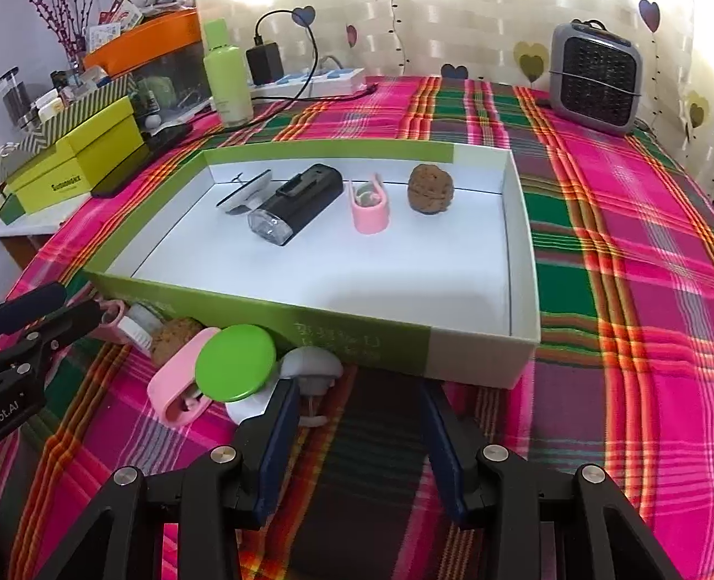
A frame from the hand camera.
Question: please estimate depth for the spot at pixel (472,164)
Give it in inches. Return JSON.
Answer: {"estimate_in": 8.0}

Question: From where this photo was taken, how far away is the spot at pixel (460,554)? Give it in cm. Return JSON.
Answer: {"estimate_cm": 8.5}

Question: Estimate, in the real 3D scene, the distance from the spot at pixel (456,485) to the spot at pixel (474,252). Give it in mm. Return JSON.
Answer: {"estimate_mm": 134}

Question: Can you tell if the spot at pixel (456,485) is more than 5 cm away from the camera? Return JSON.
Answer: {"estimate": true}

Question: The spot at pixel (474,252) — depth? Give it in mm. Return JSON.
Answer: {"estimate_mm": 177}

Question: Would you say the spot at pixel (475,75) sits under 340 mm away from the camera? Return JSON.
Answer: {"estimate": false}

